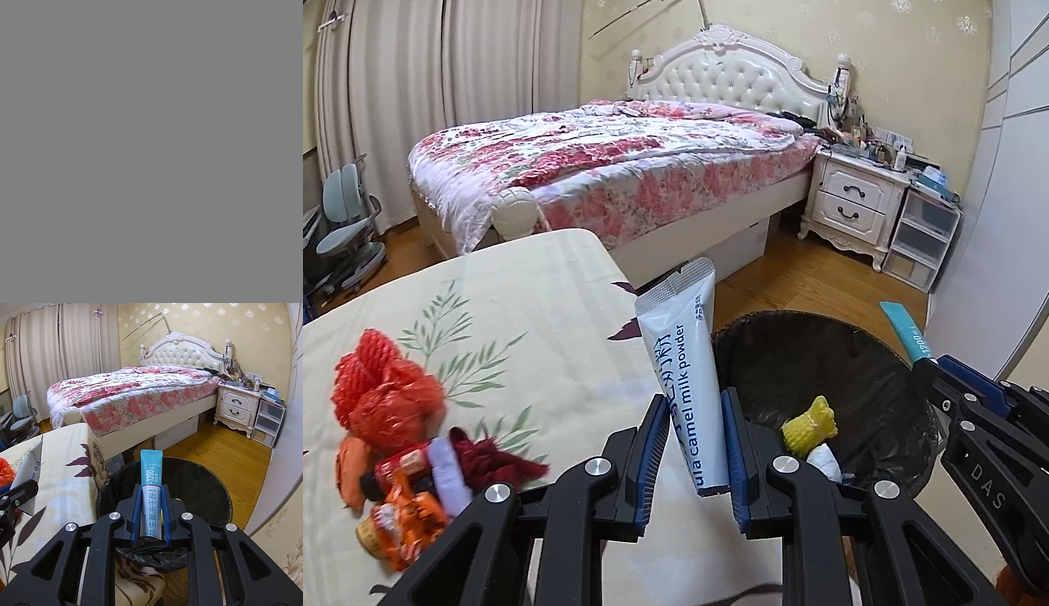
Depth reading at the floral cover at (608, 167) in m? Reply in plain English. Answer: Its depth is about 0.744 m.
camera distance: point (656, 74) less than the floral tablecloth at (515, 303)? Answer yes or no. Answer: No
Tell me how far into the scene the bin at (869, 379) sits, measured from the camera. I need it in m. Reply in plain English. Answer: Around 0.352 m.
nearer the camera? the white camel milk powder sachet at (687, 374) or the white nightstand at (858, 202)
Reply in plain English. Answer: Looks like the white camel milk powder sachet.
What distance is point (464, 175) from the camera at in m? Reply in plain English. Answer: I'd say 0.710 m.
